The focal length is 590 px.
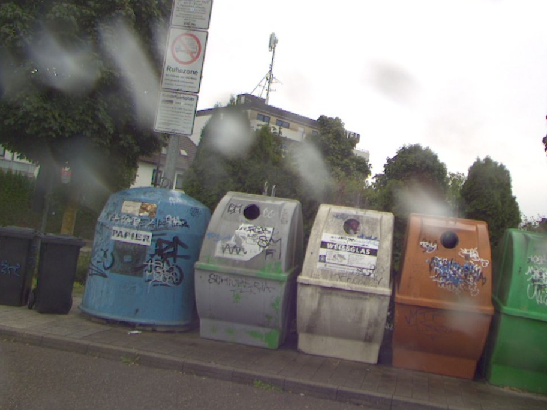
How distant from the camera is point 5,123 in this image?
10124mm

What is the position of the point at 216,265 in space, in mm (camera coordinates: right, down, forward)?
(-594, 629, 6453)

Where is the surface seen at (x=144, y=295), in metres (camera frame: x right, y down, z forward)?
(-1.44, 1.00, 6.88)

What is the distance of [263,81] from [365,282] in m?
3.78

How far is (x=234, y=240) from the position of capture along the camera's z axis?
6.52 m

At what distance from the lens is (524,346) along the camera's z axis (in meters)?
5.85

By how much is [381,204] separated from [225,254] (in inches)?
119

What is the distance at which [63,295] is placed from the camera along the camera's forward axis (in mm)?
7194

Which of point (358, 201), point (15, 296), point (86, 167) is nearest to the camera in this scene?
point (15, 296)

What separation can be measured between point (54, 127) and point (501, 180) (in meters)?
6.82

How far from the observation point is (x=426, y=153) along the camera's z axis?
50209 mm

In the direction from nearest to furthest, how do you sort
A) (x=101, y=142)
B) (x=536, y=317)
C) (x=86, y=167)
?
(x=536, y=317) → (x=101, y=142) → (x=86, y=167)

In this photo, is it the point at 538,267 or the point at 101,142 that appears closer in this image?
the point at 538,267

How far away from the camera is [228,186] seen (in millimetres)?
8669

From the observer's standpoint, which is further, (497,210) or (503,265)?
(497,210)

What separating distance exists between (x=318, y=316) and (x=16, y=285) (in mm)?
3674

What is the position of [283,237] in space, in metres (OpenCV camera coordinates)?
(0.13, 0.34, 6.47)

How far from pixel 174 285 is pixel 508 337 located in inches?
148

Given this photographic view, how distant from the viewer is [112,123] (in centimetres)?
1061

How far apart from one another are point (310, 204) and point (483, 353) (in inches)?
135

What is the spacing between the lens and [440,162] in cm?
5125

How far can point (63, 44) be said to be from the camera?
9.19 meters

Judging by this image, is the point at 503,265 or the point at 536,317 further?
the point at 503,265
